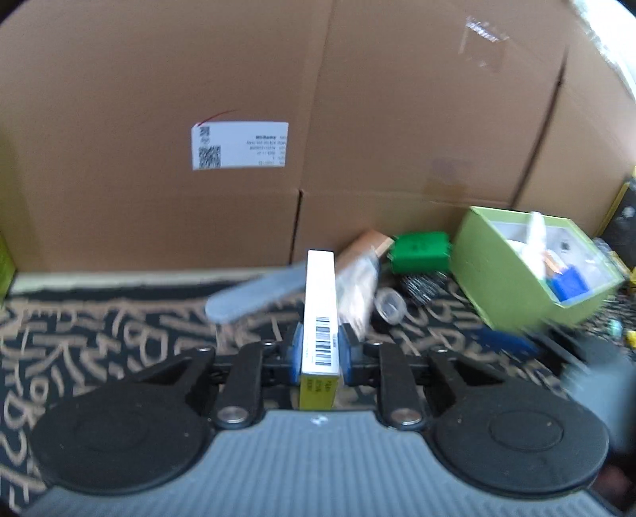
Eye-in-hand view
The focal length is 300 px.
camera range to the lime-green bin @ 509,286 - 264mm.
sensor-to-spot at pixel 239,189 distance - 251mm.
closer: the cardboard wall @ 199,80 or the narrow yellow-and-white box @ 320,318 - The narrow yellow-and-white box.
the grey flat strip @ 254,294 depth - 267mm.
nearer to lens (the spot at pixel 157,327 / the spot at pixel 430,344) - The spot at pixel 157,327.
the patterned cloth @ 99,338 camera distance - 196mm.
